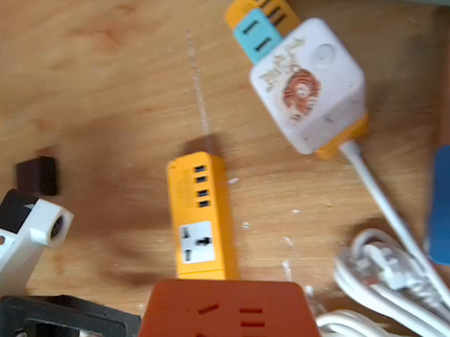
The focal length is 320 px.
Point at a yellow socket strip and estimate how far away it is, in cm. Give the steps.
Pixel: (197, 175)
Endpoints: (172, 220), (230, 214)
Span in pixels = sqrt((230 - 172)^2 + (220 - 214)^2) = 58 px
True span: about 5.7 cm
Depth = focal length * true span / span in pixels = 320 * 5.7 / 58 = 31.4 cm
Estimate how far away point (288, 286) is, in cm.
11.7
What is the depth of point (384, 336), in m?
0.224
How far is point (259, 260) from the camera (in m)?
0.300
